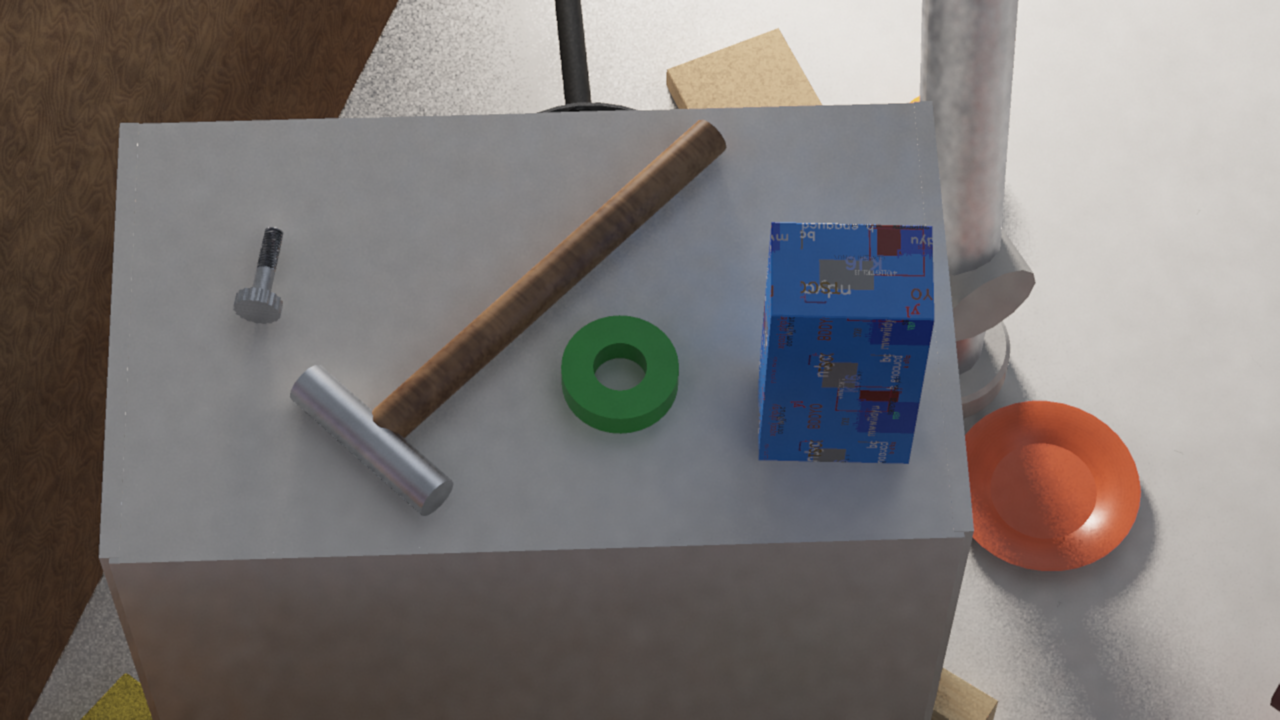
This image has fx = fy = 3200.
Of the bolt near [260, 294] and the plate near [1049, 485], nearest the camera position is the bolt.
Looking through the camera, the hammer near [493, 330] is about 1.90 metres away.
The z-distance from the camera to the surface at [1160, 173] is 2.67 metres.
